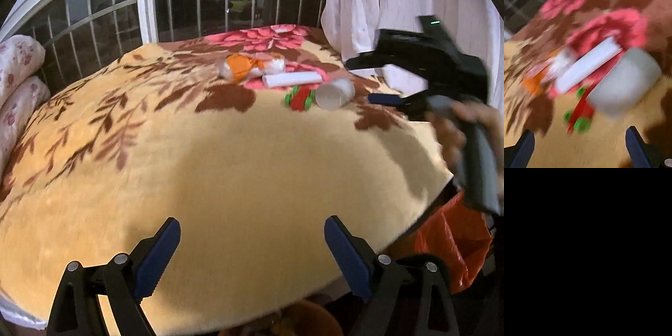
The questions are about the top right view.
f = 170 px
(1) So how far away from us is pixel [553, 147] in this picture?
A) 23.1 centimetres B) 13.3 centimetres
Solution: A)
(2) dist the cup at [622, 83] to pixel [523, 143]?
A) 5.8 centimetres B) 11.0 centimetres C) 39.9 centimetres D) 21.0 centimetres
Solution: B)
(3) Which is the closer of the two, pixel [505, 67] or the cup at [622, 83]?
A) pixel [505, 67] B) the cup at [622, 83]
Solution: B)
(4) Guess how far pixel [651, 162] is from the lens.
A) 26.4 centimetres B) 7.6 centimetres C) 14.2 centimetres D) 4.1 centimetres
Solution: B)
(5) Need to know the nearer one: pixel [552, 123] or pixel [523, 143].
A) pixel [552, 123] B) pixel [523, 143]
Solution: B)
(6) Pixel [570, 2] or pixel [666, 160], which one's closer?
A) pixel [570, 2] B) pixel [666, 160]
Solution: B)
(7) how far away is pixel [666, 160] from pixel [553, 147]
A) 2.7 centimetres B) 18.9 centimetres C) 9.9 centimetres D) 5.2 centimetres
Solution: B)
